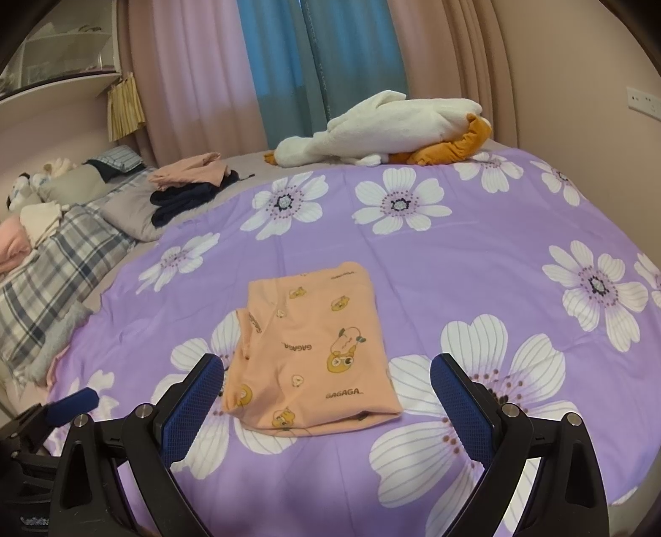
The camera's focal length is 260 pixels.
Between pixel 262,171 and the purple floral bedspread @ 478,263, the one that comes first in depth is the purple floral bedspread @ 478,263.
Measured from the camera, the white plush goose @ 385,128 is 63.0 cm away.
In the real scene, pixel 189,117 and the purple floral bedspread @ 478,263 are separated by 166.5 cm, point to point.
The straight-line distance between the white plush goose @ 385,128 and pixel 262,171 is 53.1 cm.
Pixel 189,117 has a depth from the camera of 122.6 cm.
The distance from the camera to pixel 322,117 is 123.5 cm.
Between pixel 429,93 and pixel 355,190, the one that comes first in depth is pixel 355,190.
